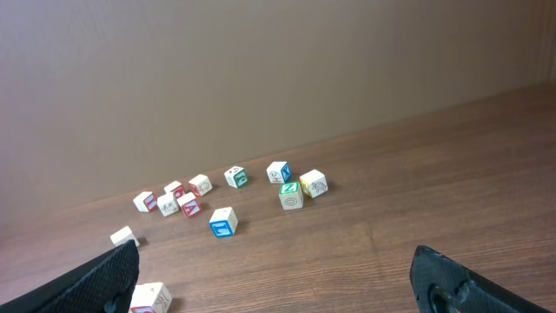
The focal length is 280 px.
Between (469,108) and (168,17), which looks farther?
(469,108)

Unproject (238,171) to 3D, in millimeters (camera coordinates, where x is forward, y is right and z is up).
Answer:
(551, -72, -31)

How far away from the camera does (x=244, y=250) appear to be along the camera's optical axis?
1.264ft

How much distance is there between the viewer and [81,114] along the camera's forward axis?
0.616 metres

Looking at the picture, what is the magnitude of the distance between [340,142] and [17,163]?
763 mm

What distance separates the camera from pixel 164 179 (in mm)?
684

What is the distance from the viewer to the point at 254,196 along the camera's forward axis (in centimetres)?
50.7

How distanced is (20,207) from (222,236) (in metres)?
0.655

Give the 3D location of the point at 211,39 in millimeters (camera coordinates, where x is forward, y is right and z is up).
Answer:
(547, -124, 226)

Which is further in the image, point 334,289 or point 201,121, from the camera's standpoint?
point 201,121

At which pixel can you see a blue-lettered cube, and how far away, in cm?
(222, 223), 41.6 cm

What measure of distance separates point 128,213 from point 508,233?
0.632 meters

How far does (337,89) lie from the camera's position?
586mm

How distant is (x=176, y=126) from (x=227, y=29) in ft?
0.771

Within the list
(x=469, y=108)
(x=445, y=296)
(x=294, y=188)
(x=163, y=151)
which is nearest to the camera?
(x=445, y=296)

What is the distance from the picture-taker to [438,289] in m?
0.079

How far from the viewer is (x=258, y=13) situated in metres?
0.526

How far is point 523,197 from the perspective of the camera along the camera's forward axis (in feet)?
1.071
